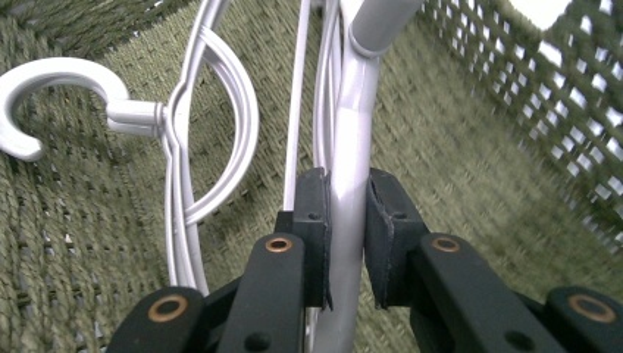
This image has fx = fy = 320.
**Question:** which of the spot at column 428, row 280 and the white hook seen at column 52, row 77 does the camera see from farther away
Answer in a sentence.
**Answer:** Depth comparison of the spot at column 428, row 280 and the white hook seen at column 52, row 77: the farther is the white hook seen at column 52, row 77.

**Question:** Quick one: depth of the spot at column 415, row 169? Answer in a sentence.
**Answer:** The depth of the spot at column 415, row 169 is 21.0 cm.

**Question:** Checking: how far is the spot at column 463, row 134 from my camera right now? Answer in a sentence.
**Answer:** From the look of it, the spot at column 463, row 134 is 21.1 cm from the camera.

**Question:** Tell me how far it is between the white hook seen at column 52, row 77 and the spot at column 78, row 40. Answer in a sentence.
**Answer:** The white hook seen at column 52, row 77 and the spot at column 78, row 40 are 10.3 cm apart.

